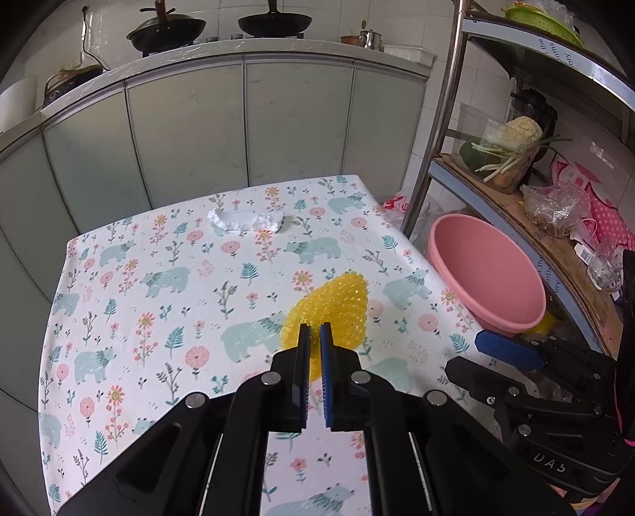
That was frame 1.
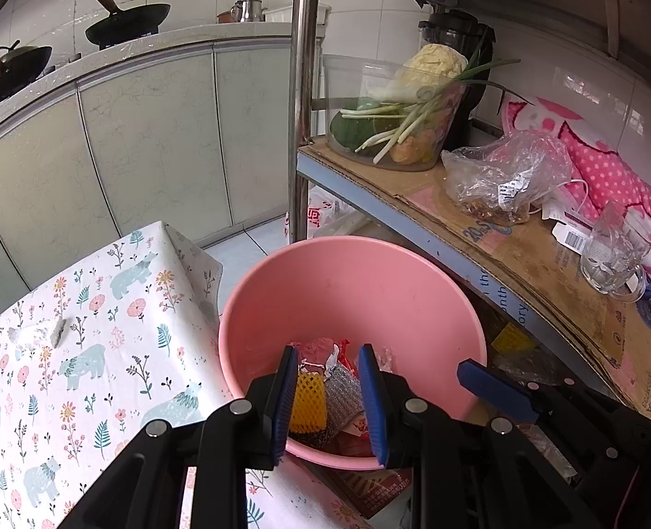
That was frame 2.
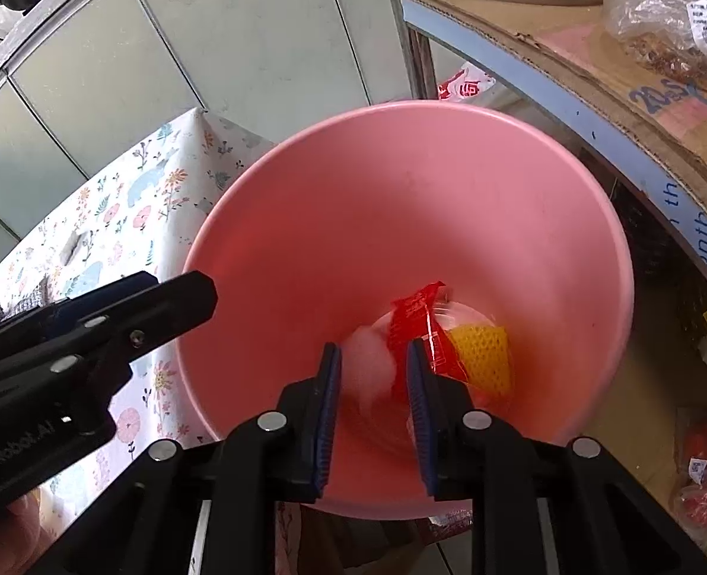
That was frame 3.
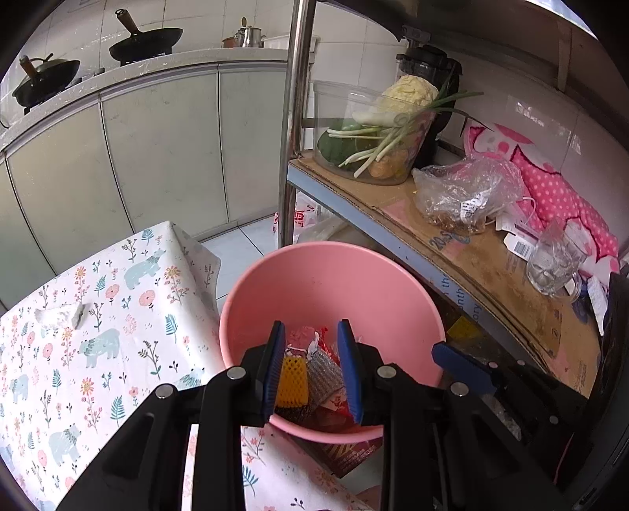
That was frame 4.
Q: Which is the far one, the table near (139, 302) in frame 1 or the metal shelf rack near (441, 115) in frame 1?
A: The metal shelf rack.
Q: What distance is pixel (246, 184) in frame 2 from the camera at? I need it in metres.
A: I'd estimate 0.957 metres.
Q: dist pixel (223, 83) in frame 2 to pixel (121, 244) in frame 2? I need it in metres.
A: 0.646 metres or so.
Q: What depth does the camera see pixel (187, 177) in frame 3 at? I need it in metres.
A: Somewhere near 0.258 metres.
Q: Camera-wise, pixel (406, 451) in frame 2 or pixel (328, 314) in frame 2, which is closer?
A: Going with pixel (406, 451) in frame 2.
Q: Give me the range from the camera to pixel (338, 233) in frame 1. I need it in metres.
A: Depth: 0.314 metres.
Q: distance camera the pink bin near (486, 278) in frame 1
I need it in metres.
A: 0.395 metres or so.
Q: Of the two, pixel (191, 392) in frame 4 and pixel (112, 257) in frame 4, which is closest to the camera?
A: That would be pixel (191, 392) in frame 4.
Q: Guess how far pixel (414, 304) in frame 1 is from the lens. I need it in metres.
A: About 0.244 metres from the camera.
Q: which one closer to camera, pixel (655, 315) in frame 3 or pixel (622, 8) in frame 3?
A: I'd say pixel (622, 8) in frame 3.
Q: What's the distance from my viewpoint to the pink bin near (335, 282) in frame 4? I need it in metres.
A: I'd say 0.335 metres.
